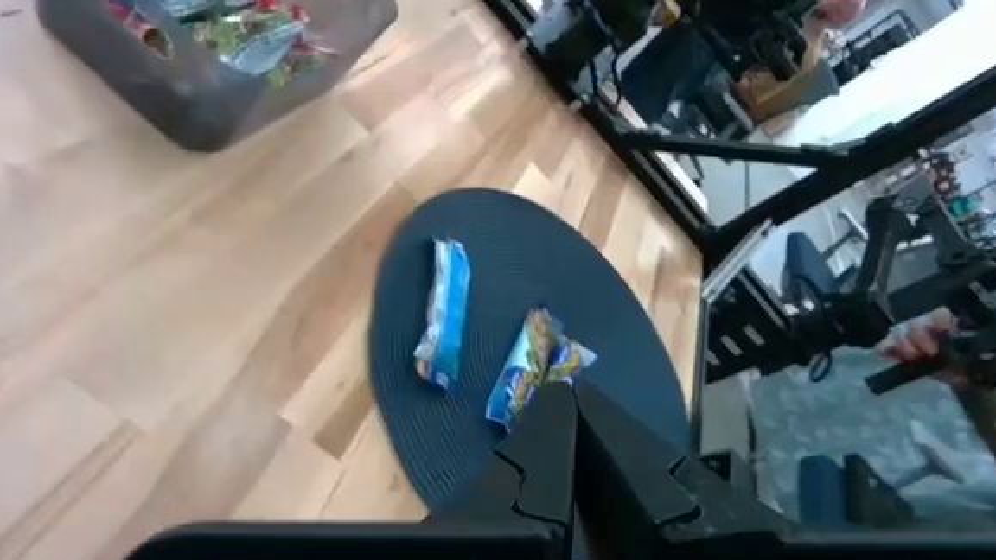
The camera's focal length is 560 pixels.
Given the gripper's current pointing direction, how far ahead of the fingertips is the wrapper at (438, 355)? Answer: about 269 mm
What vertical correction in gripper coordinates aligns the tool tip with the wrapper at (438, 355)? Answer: down: 107 mm
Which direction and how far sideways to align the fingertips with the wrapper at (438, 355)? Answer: left: 75 mm
